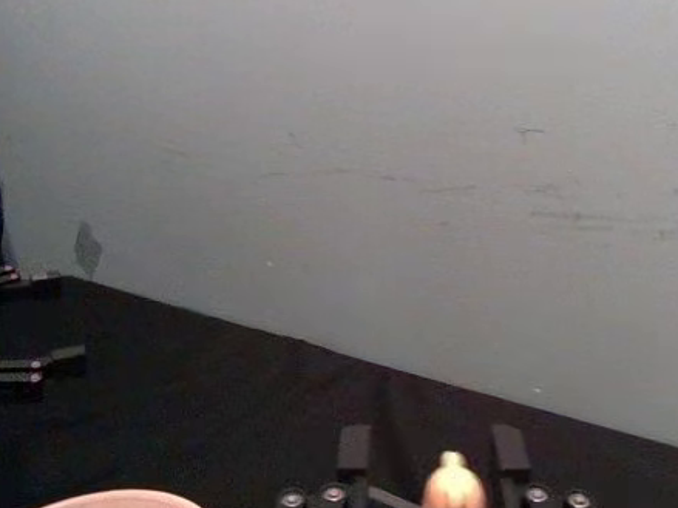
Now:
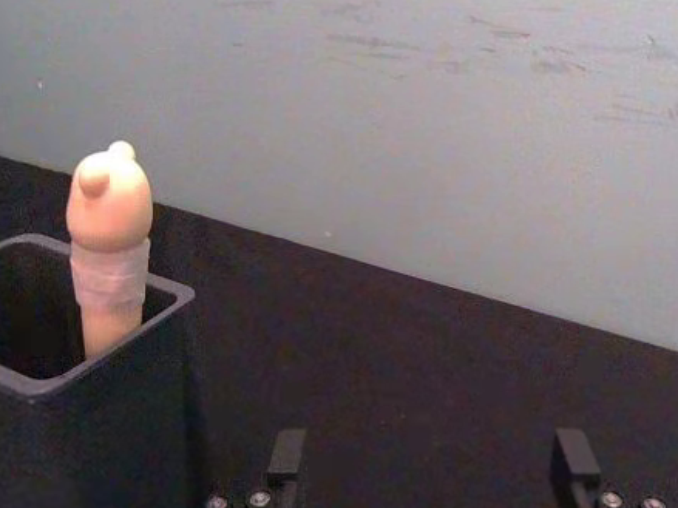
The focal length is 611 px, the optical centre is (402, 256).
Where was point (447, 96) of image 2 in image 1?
[655, 262]
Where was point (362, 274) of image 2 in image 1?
[580, 435]
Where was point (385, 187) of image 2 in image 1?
[595, 347]
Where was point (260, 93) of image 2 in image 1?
[466, 264]
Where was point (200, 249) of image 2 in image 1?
[420, 413]
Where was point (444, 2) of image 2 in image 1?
[646, 177]
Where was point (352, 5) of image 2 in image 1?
[554, 185]
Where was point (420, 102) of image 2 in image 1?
[628, 268]
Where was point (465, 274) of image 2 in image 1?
out of view
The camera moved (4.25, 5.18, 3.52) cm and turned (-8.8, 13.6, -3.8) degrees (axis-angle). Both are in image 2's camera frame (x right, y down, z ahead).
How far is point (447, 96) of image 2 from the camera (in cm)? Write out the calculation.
In image 1: (655, 262)
Lens distortion: small
With the camera's turn undone = (655, 262) rotated by (8.8, -13.6, 3.8) degrees = (501, 181)
Parallax in y = 181 − 96 = 85 px
Pixels from centre = 181 − 256 = -75 px
Depth = (focal length × move down − pixels from centre × move ahead) / parallax = (611 × 5.18 − (-75) × 3.52) / 85 = (3164.98 − (-264)) / 85 = 3428.98 / 85 = 40.3 cm
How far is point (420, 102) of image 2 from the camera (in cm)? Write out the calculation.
In image 1: (628, 268)
Lens distortion: small
With the camera's turn undone = (628, 268) rotated by (8.8, -13.6, 3.8) degrees = (476, 185)
Parallax in y = 185 − 102 = 83 px
Pixels from centre = 185 − 256 = -71 px
Depth = (focal length × move down − pixels from centre × move ahead) / parallax = (611 × 5.18 − (-71) × 3.52) / 83 = (3164.98 − (-249.92)) / 83 = 3414.9 / 83 = 41.1 cm
